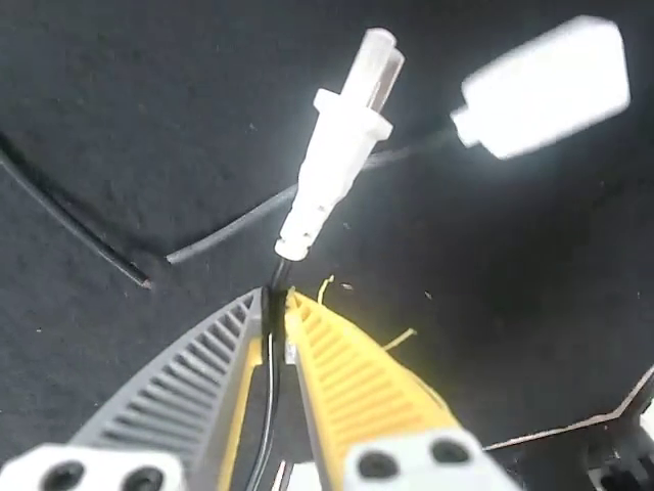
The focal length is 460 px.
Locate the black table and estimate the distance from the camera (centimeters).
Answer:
(124, 91), 17.4 centimeters

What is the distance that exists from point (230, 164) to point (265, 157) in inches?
0.57

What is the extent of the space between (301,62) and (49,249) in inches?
5.25

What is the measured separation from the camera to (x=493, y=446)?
10.74 inches

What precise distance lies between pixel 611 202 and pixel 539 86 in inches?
2.75

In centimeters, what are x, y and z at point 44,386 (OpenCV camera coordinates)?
(-13.8, 7.5, 23.9)

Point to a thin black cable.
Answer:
[268,353]

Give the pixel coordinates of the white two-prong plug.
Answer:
[341,133]

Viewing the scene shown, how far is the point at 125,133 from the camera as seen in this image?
181mm

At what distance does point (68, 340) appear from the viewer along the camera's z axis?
8.87 inches

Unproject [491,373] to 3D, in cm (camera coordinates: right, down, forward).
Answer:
(9.3, 7.1, 24.7)

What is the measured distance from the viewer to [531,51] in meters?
0.171

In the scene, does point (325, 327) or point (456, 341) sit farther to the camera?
point (456, 341)

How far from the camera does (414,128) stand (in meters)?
0.186

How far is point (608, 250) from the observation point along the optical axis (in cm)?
21.5

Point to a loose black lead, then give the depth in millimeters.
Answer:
[72, 219], 196 millimeters

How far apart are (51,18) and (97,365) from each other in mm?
158

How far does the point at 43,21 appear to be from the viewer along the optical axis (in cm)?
16.2

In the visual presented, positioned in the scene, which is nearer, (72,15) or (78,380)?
(72,15)

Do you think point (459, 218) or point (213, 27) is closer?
point (213, 27)

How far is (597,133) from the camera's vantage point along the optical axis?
0.189 metres

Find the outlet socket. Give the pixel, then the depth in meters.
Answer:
[547,87], 0.171 meters
